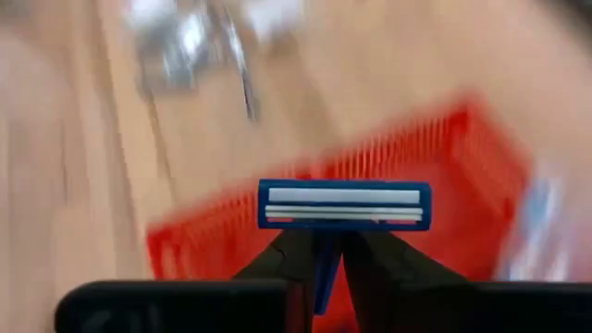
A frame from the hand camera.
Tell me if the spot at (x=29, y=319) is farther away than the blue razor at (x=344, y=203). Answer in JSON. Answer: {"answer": true}
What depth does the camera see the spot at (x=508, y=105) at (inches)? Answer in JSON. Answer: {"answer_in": 12.1}
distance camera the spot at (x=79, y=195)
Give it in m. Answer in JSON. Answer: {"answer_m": 0.327}
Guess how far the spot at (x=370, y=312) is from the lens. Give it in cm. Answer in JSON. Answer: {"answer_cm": 7.3}
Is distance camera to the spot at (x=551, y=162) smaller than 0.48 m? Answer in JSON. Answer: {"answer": true}
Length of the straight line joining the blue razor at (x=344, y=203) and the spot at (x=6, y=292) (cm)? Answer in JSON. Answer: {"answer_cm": 39.3}
